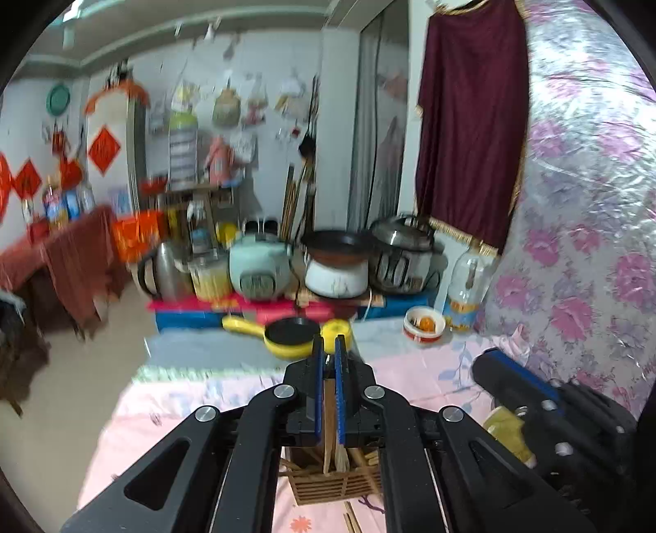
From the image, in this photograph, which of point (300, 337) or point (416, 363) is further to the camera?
point (300, 337)

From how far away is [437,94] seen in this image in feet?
2.356

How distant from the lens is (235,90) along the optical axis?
1.592 metres

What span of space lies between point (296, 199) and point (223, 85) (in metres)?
1.289

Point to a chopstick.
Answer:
[328,427]

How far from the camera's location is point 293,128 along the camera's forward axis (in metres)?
1.889

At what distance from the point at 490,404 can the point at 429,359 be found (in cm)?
19.9

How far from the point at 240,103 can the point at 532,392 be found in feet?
7.793

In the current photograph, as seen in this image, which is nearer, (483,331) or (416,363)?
(416,363)

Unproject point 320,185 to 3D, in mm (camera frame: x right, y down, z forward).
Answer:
(-80, -793, 2039)

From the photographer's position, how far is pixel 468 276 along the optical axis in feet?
2.156

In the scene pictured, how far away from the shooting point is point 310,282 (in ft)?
2.812

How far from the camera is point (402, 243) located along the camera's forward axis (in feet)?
2.739

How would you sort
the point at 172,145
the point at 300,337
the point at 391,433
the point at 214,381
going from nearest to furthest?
the point at 391,433 < the point at 214,381 < the point at 300,337 < the point at 172,145

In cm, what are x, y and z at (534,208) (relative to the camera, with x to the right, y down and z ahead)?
(50.3, -17.5, 45.0)

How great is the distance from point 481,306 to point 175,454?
81.2cm

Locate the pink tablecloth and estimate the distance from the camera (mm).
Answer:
(414, 377), 525 mm

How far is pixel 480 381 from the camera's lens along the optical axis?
0.348 ft

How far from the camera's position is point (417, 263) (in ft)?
2.773

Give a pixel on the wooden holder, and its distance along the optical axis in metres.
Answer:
[334,482], 0.245 metres
